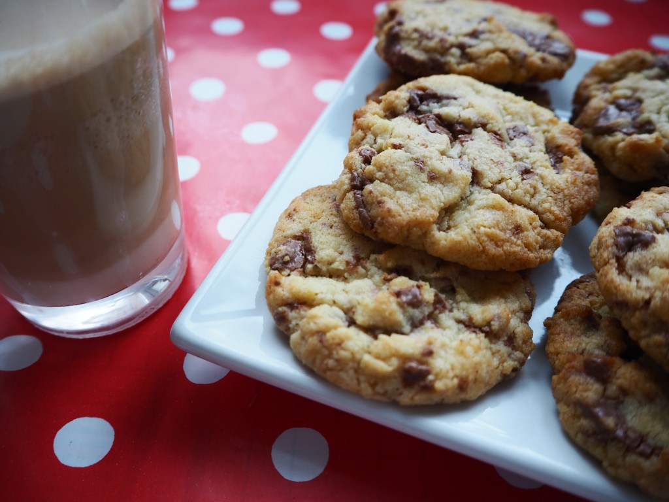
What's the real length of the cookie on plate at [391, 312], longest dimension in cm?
7.1
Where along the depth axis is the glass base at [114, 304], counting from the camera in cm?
27.8
